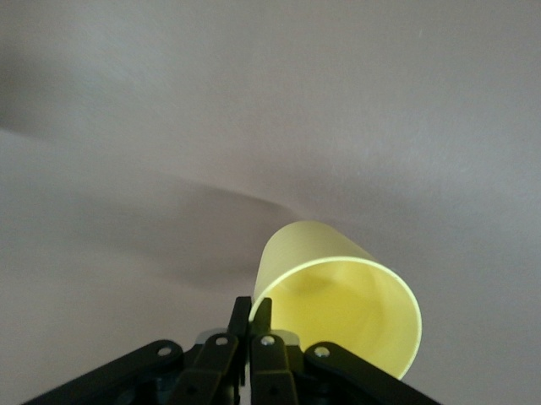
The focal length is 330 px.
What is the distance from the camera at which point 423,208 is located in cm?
25.0

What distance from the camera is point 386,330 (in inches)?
6.68

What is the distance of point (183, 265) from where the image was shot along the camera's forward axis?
0.244m

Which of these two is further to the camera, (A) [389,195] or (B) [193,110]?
(A) [389,195]

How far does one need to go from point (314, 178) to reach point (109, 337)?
0.656 feet

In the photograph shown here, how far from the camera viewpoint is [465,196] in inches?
9.85

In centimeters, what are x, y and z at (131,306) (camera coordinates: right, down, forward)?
(-10.8, 7.7, 24.8)

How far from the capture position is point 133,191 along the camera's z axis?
22.8 centimetres

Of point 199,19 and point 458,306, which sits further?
point 458,306

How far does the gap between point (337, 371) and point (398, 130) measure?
0.604 feet

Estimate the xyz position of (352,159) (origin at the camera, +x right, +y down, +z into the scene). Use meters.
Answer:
(0.057, -0.034, 0.236)

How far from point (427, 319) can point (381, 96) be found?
0.186m

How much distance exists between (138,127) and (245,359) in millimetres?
165

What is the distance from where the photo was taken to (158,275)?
0.800ft

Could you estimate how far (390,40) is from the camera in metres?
0.219

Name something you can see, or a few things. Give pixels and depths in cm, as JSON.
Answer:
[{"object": "cup", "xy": [338, 305], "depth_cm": 21.0}]

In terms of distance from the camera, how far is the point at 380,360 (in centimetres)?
16.2

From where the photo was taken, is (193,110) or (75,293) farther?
(75,293)
